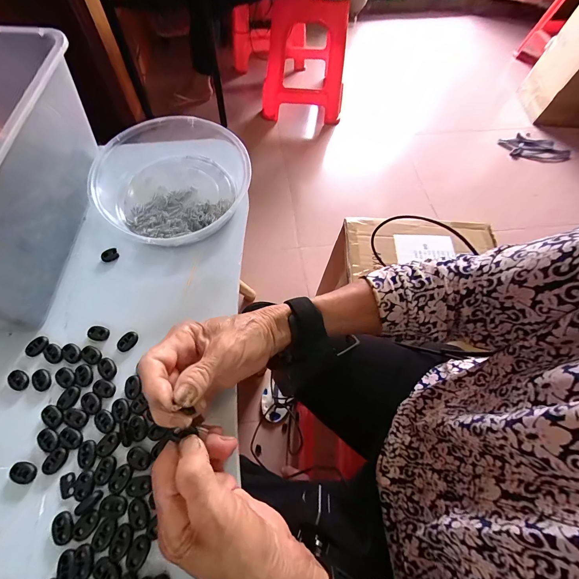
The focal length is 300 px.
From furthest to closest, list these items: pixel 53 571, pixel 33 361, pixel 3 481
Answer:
pixel 33 361 > pixel 3 481 > pixel 53 571

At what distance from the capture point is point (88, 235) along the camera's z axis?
34.4 centimetres

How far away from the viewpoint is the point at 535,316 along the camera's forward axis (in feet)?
0.890

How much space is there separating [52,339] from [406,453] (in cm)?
40.6

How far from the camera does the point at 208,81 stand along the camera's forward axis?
1.647 m

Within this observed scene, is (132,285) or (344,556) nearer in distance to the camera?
(344,556)

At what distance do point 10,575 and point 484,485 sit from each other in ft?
1.242

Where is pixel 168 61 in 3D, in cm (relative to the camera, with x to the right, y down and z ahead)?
(-67.5, -126.2, 159.1)

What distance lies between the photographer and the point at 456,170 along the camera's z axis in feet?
5.427

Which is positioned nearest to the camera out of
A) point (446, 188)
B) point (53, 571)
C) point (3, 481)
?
point (53, 571)

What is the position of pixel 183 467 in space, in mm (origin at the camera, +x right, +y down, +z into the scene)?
(-69, 113, 192)

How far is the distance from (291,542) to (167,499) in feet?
0.293

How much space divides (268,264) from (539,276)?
0.960 m

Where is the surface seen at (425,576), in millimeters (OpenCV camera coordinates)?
(125, 267, 299)

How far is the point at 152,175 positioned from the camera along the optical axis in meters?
0.383

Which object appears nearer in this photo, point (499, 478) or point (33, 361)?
point (499, 478)

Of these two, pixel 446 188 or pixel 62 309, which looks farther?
pixel 446 188

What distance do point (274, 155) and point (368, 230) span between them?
1.114 meters

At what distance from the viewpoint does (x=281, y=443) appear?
2.949 feet

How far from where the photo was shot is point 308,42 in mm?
1822

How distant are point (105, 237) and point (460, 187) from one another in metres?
1.828

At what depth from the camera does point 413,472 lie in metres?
0.346

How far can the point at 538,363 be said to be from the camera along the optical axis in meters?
0.278
